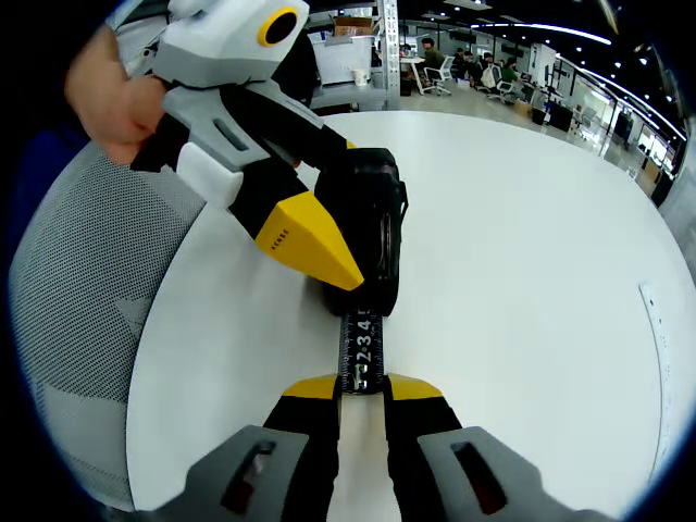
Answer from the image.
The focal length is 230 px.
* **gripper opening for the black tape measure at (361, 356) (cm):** 2.2
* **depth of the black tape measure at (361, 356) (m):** 0.112
